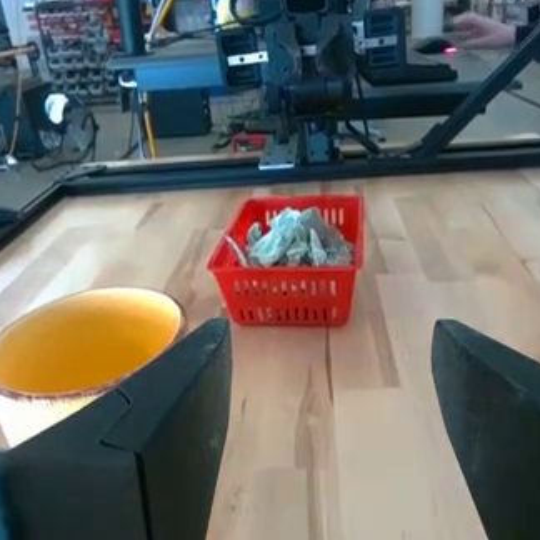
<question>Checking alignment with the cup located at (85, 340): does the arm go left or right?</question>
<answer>left</answer>
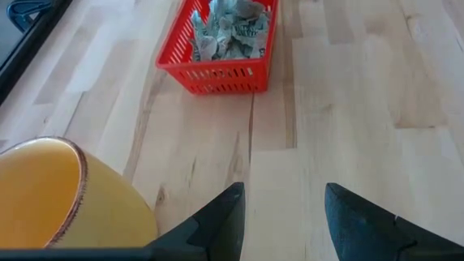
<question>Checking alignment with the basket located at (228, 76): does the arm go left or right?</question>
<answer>left</answer>
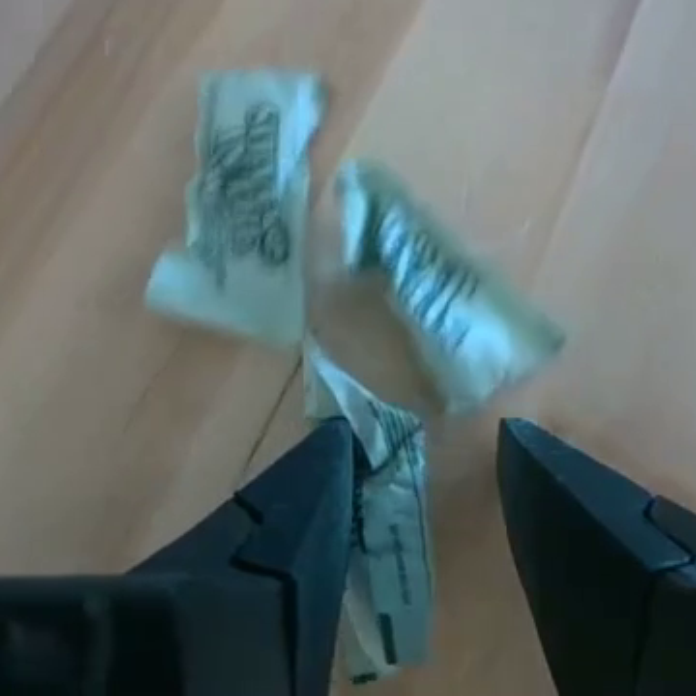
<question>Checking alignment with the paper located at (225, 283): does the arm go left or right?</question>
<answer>left</answer>
